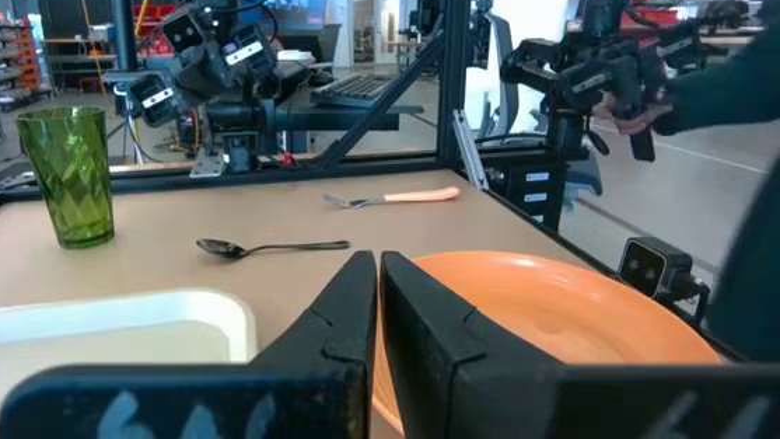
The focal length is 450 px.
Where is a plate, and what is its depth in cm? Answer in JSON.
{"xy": [566, 307], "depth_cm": 39.7}
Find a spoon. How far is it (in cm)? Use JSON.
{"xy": [230, 251], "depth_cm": 50.6}
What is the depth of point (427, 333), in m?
0.07
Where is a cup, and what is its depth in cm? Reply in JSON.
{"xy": [62, 131], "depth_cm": 50.2}
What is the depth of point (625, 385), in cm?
3.5
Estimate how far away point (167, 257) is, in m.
0.51
